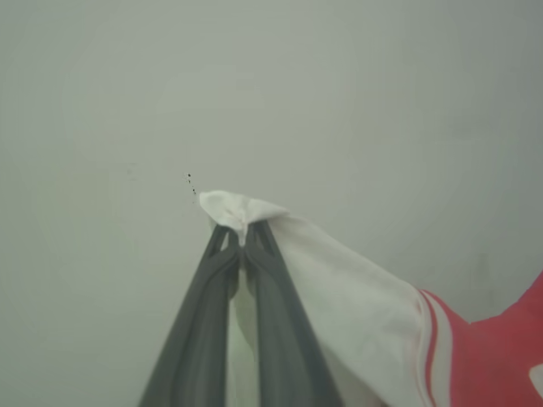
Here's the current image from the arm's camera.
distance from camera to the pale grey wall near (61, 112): 37 cm
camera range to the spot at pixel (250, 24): 44 cm
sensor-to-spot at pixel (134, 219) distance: 41 cm
